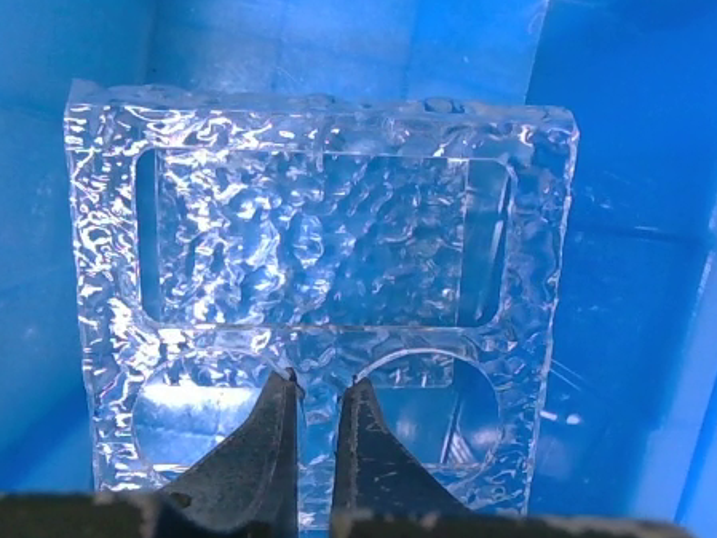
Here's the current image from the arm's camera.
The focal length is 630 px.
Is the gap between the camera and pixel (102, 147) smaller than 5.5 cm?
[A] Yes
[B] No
[B] No
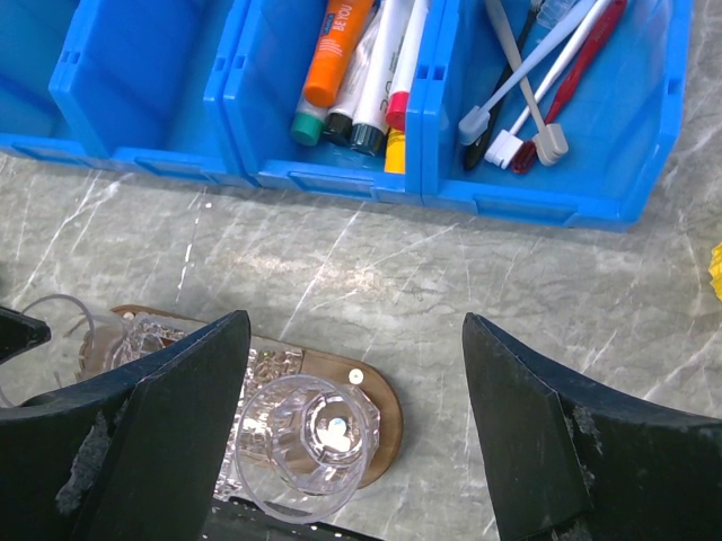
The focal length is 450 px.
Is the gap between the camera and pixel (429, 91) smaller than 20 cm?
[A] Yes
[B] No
[B] No
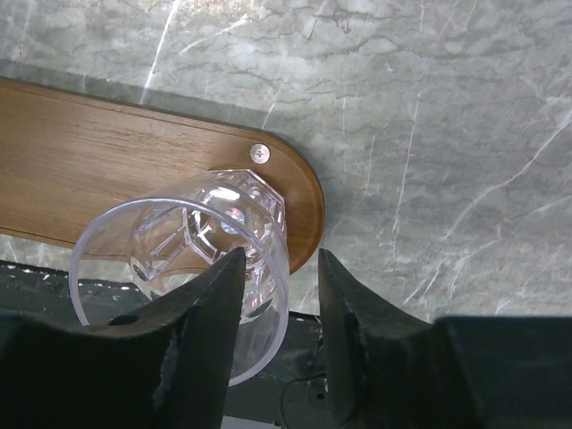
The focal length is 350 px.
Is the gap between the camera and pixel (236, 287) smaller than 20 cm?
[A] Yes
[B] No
[A] Yes
